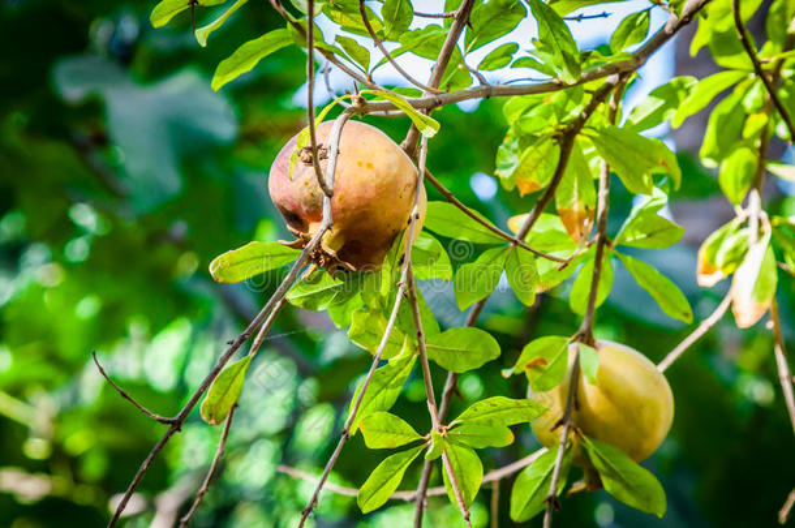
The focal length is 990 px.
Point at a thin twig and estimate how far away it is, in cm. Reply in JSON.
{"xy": [486, 222], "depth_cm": 50.1}
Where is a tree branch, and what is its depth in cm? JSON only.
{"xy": [377, 353], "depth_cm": 40.1}
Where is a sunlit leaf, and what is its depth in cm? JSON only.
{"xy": [501, 412], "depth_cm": 46.2}
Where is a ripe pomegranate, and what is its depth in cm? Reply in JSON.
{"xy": [353, 196], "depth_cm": 41.7}
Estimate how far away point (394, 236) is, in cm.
43.6
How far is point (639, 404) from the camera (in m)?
0.56
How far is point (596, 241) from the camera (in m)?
0.60
